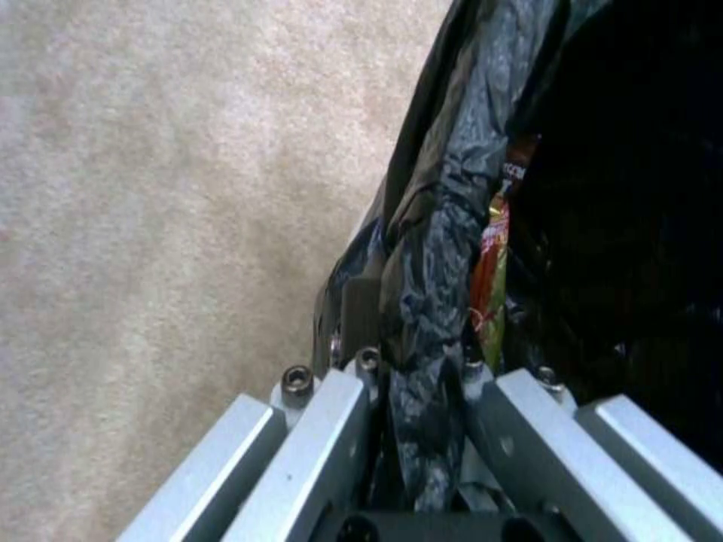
Give the depth of the spot at pixel (x=142, y=276) relative to the camera. Give it in centimetres.
33.2 cm
Looking at this photo, what's the depth of the spot at pixel (x=207, y=461)? Give it in centimetres.
7.1 cm
Is the gap between the camera and the spot at pixel (x=208, y=462) smaller than 3.4 cm?
no
Which is closest to the camera between the spot at pixel (x=603, y=458) and the spot at pixel (x=412, y=283)?
the spot at pixel (x=603, y=458)
distance camera the spot at pixel (x=634, y=441)
Give it in centimetres.
7.2 cm
